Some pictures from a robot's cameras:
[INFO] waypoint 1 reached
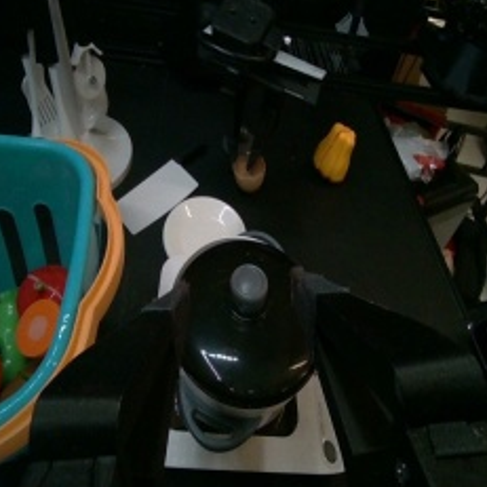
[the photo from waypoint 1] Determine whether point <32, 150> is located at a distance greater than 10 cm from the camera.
yes
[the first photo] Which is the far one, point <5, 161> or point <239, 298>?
point <5, 161>
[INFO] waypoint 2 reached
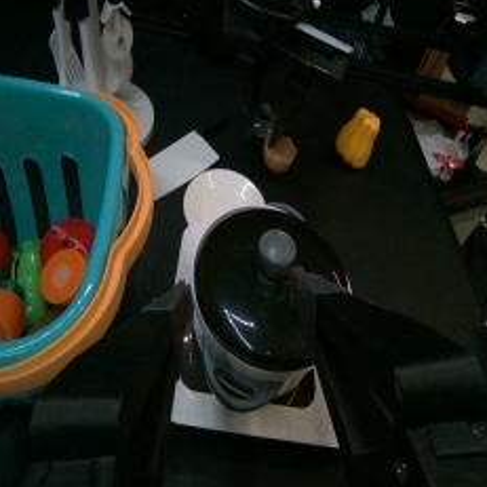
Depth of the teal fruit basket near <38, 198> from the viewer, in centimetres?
29.5 cm
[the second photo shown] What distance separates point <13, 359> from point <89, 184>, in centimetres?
16.7 cm
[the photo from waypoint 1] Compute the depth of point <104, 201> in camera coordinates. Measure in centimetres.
24.4 cm
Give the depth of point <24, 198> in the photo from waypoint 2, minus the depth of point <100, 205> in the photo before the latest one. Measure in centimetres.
4.7 cm
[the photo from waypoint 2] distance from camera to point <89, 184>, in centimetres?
28.8 cm
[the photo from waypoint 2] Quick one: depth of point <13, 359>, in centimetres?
14.4 cm
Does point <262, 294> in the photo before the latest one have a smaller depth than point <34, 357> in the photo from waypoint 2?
no
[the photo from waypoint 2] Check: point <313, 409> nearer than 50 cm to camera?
yes
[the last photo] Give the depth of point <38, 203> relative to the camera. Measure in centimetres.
29.6 cm
